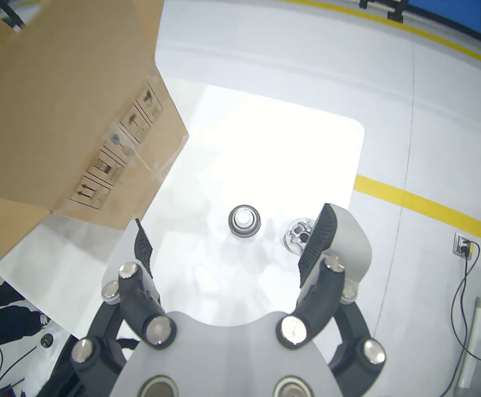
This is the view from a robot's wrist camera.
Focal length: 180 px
Q1. width of the dark-ringed cylinder?
A1. approximately 4.2 centimetres

